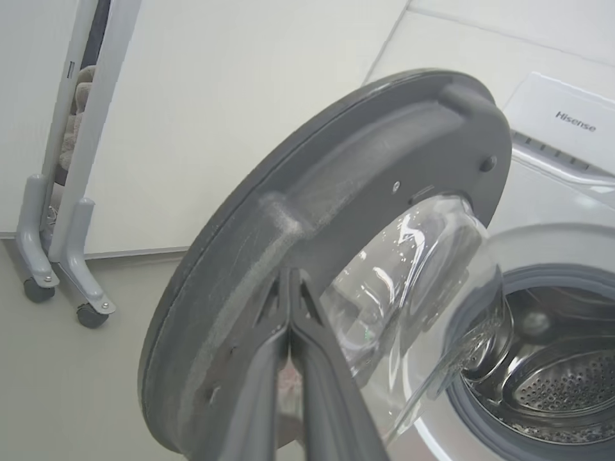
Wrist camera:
> In this picture, how far from the camera is the spot at x=574, y=358?
Around 673 millimeters
> Please tell me the depth of the spot at x=562, y=267 as seen from the camera.
Around 446 millimeters
> Does the spot at x=516, y=406 or the spot at x=8, y=183 sit farther from the camera?
The spot at x=516, y=406
> Depth check: which is nearer the camera, the spot at x=416, y=101 or the spot at x=543, y=187?
The spot at x=416, y=101
> What's the depth to the spot at x=579, y=41?
Around 590 millimeters
